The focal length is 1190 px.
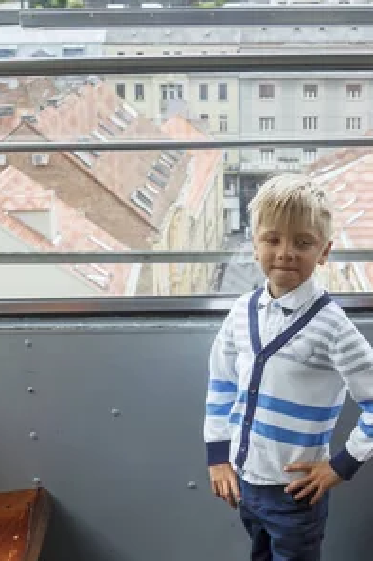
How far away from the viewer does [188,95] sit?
3.14m

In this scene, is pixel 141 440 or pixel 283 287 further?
pixel 141 440

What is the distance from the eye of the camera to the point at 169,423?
3.25m

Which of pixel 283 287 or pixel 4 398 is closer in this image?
pixel 283 287

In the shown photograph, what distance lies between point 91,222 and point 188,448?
67 centimetres

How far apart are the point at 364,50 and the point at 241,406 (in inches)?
39.2

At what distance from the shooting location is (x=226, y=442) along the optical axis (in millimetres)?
2860

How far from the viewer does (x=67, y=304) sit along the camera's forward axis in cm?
330

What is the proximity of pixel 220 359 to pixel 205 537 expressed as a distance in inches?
28.6

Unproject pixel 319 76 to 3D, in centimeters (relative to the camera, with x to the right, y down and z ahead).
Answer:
(35, -53, 310)

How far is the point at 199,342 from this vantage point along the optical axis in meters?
3.20

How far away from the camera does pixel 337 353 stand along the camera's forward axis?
265 cm

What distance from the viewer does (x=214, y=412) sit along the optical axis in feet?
9.37

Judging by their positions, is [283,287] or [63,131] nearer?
[283,287]

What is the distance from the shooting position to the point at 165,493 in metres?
3.29

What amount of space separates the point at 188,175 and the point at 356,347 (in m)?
0.79

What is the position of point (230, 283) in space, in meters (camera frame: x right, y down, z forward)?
(0.12, 0.01, 3.27)

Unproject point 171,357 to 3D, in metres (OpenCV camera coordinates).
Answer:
(-0.04, 0.21, 3.22)

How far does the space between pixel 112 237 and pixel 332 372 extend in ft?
2.75

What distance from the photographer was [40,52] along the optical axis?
3110 mm

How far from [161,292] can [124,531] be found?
2.22 ft
